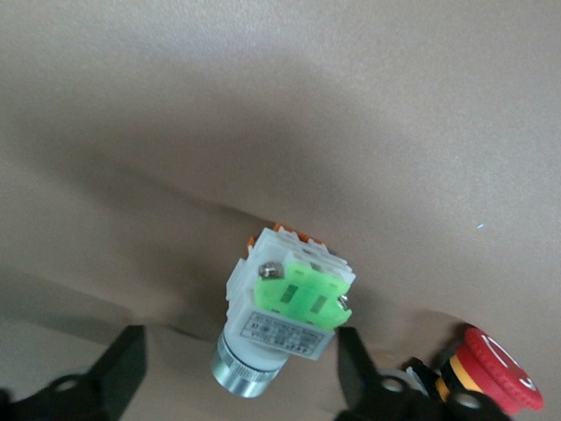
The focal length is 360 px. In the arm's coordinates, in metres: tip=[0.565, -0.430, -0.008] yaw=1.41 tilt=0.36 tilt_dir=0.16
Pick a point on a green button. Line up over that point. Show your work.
Green button: at (285, 313)
Going straight down, the gripper lands at: (241, 337)
Offset right in the image ~ 0.014 m
Offset up in the image ~ 0.037 m
Image right, in the arm's axes = (cos(yaw), sin(yaw)) = (cos(1.41), sin(1.41)) = (0.160, 0.987)
Image up, in the arm's axes = (-sin(yaw), cos(yaw)) = (-0.987, 0.160)
Move = offset right * image right + offset up * image up = 0.014 * (0.160, 0.987) + 0.037 * (-0.987, 0.160) = (-0.034, 0.020) m
New position = tip + move = (0.565, -0.430) + (-0.034, 0.020) = (0.531, -0.410) m
Length of the move = sqrt((-0.034)**2 + 0.020**2) = 0.039 m
Lined up already (within 0.02 m)? 0.039 >= 0.02, so no
